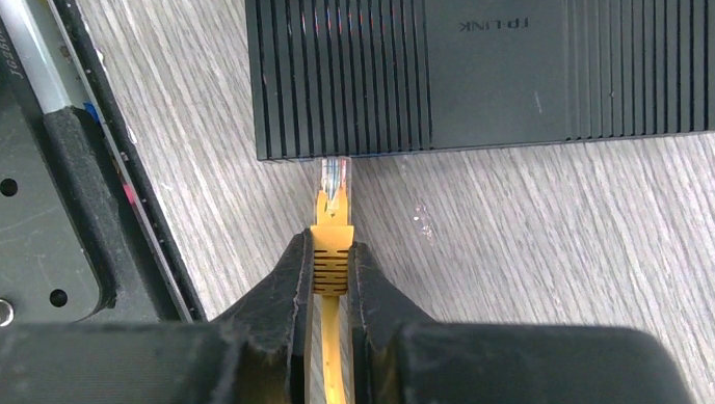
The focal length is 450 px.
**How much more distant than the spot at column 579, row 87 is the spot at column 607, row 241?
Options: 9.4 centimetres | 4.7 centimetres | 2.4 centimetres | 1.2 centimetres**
2.4 centimetres

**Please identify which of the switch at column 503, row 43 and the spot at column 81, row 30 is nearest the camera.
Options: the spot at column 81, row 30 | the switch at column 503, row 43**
the switch at column 503, row 43

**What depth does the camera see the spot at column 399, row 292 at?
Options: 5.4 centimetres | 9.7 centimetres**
9.7 centimetres

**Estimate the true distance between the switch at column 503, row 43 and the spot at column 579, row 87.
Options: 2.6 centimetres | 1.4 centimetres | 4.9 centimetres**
2.6 centimetres

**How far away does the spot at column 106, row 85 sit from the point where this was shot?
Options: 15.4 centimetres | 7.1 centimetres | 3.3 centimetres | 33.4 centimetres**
15.4 centimetres

